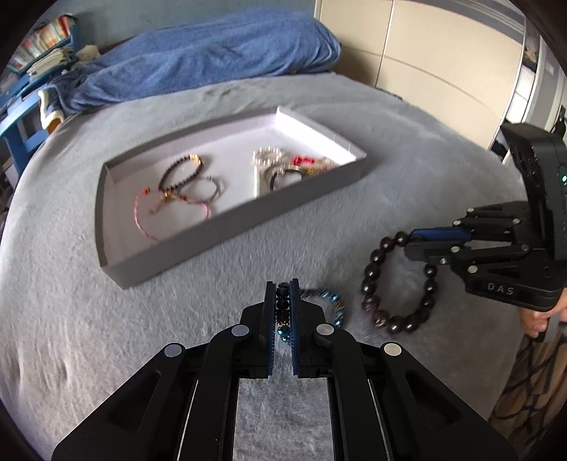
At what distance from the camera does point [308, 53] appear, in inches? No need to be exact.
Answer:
About 28 inches
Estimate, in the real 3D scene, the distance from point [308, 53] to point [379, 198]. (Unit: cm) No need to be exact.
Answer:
About 87 centimeters
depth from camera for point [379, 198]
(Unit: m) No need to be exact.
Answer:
About 0.24 meters
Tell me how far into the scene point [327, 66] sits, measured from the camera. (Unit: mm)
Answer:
About 803 millimeters
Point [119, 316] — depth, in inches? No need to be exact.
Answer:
About 5 inches
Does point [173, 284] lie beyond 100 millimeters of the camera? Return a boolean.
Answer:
True
